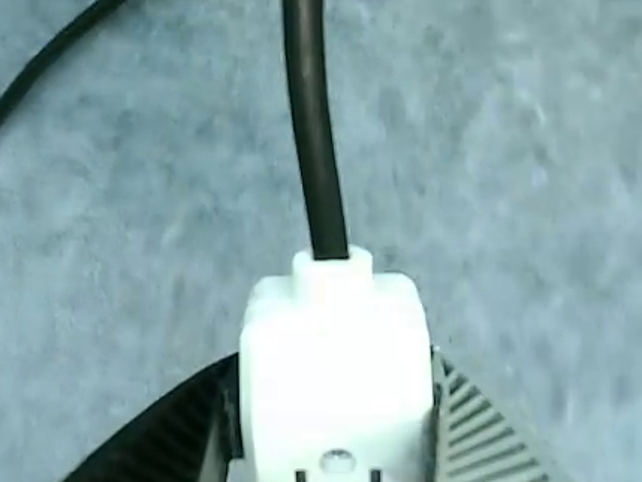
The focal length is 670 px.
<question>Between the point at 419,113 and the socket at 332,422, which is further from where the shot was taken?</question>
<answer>the point at 419,113</answer>
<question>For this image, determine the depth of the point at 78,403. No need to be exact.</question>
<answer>19 centimeters</answer>
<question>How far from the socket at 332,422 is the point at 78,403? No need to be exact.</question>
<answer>11 centimeters</answer>
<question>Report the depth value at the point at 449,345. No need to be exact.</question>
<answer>18 centimeters</answer>
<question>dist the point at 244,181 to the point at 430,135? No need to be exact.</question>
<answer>5 centimeters</answer>
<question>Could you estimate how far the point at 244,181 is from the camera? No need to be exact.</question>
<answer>16 centimeters</answer>
